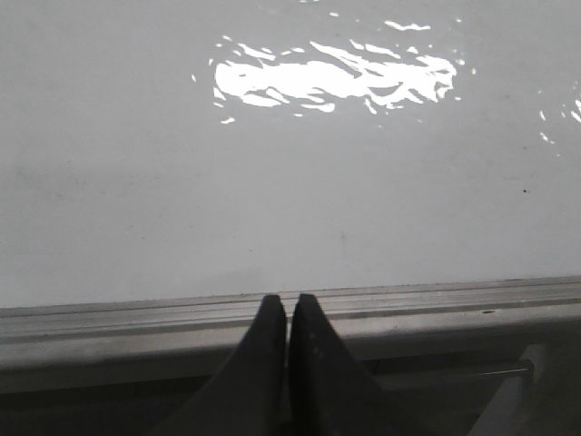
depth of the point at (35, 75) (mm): 170
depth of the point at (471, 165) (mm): 197
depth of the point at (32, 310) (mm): 157
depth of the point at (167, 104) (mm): 177
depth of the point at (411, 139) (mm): 194
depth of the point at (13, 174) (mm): 163
